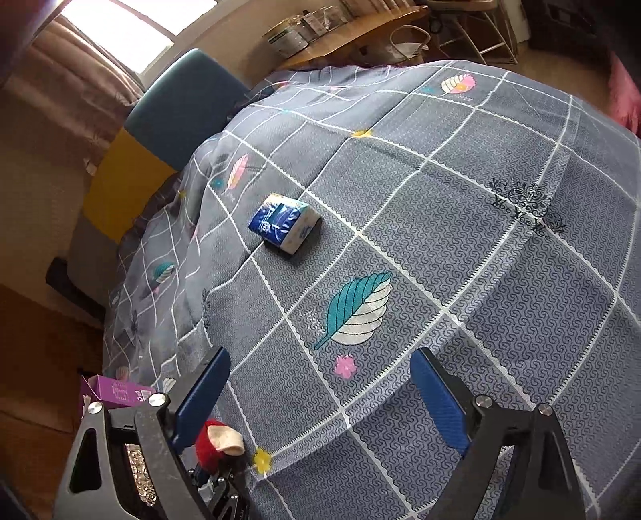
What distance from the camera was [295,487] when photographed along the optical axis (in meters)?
0.154

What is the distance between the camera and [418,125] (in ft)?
0.744

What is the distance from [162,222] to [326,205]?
23.41 inches

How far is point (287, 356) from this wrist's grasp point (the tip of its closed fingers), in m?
0.099

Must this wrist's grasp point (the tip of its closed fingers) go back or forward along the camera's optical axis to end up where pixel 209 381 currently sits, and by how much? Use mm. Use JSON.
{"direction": "back", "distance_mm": 40}

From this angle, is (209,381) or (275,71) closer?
(209,381)

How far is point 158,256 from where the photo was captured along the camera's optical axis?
0.527m

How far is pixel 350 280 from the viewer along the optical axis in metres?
0.208

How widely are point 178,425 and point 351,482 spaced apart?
0.475ft

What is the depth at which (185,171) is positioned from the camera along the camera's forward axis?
598 millimetres

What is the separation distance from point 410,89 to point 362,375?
1.210 ft

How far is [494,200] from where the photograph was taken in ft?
0.509

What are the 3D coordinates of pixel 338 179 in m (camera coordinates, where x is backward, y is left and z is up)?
(-0.259, -0.022, 0.111)

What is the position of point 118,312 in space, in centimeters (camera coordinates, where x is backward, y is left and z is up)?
(-50.2, 54.6, -9.0)

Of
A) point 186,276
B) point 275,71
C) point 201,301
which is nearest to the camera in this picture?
point 201,301

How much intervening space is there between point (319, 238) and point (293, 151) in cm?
15.8

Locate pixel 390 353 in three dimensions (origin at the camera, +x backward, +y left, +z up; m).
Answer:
(-0.166, -0.051, -0.054)

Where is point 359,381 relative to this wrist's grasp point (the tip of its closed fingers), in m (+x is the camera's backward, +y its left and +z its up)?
(-0.042, -0.030, -0.040)

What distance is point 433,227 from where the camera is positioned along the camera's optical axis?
0.180 m

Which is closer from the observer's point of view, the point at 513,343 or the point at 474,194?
the point at 513,343

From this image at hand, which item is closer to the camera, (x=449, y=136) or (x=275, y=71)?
(x=449, y=136)

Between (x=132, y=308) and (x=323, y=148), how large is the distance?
1.900ft

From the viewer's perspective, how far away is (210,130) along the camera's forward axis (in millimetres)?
654

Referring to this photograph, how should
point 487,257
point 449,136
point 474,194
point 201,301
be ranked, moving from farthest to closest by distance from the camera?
point 201,301 > point 449,136 > point 474,194 > point 487,257

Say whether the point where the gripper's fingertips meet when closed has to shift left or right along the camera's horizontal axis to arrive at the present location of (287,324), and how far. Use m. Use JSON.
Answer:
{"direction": "left", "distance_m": 0.030}

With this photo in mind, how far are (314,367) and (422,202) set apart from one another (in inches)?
6.63

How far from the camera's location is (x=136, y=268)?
543mm
